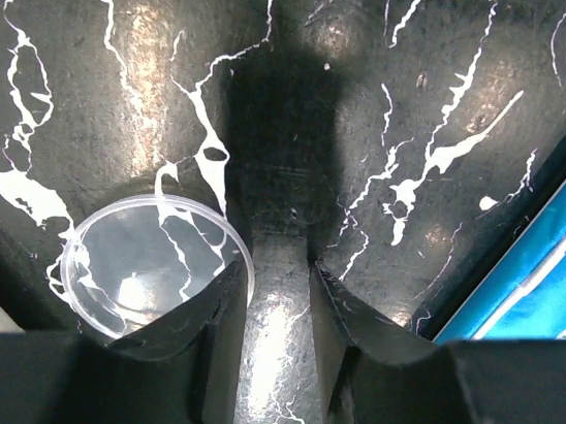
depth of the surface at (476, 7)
About 11.4 centimetres.
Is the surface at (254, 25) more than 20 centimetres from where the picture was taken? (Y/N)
N.
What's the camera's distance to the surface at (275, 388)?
About 18.4 centimetres.
